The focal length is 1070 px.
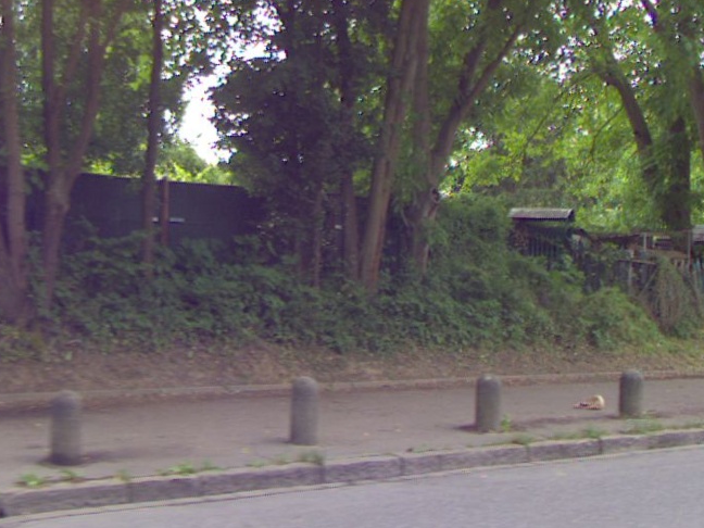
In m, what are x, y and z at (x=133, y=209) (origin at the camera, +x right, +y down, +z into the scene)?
(-3.15, -0.78, 15.30)

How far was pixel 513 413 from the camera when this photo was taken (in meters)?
12.4

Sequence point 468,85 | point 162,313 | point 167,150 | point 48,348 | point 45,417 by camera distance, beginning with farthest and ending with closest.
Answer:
point 167,150 → point 468,85 → point 162,313 → point 48,348 → point 45,417

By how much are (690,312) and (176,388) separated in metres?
16.6

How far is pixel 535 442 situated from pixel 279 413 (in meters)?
2.46

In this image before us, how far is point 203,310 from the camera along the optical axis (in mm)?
13870

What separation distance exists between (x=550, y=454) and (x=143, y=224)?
232 inches

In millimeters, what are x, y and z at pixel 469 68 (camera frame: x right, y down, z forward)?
(2188, -3675, 22263)

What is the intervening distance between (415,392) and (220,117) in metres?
5.21

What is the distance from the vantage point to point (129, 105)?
14.3m

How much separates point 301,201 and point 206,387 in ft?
16.6

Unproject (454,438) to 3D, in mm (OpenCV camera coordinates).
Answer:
(883, 1533, 10251)

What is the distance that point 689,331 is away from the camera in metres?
25.7

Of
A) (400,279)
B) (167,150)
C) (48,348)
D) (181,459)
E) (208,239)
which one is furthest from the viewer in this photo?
(167,150)

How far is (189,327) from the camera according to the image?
45.6 feet

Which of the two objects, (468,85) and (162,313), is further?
(468,85)

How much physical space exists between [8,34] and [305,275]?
602 centimetres

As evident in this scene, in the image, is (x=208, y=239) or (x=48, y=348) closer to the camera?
(x=48, y=348)

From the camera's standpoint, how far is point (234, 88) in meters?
15.8

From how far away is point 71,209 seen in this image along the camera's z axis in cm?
1443

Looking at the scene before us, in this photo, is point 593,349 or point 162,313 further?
point 593,349

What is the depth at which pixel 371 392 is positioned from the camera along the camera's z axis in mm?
13319

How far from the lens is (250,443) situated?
9223mm
